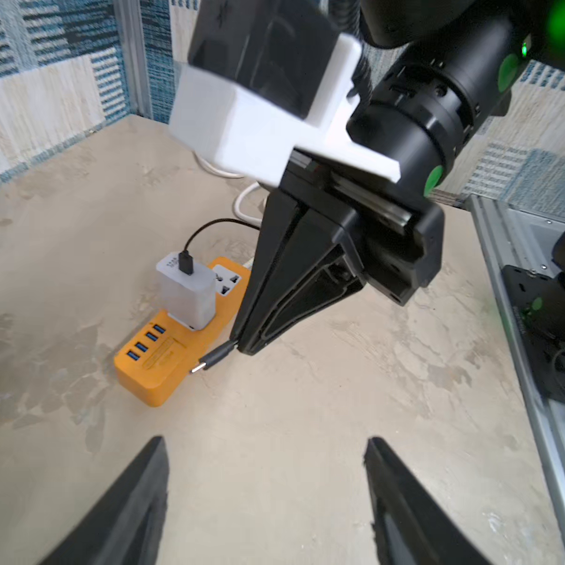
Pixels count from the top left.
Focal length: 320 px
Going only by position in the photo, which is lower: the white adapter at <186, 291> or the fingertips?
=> the fingertips
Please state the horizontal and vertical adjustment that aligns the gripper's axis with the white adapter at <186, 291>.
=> left by 2.8 in, down by 1.8 in
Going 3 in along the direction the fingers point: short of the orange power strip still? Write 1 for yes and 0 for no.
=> 1
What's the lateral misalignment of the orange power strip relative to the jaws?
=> left by 3.6 in
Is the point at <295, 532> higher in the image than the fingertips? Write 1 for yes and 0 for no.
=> 0
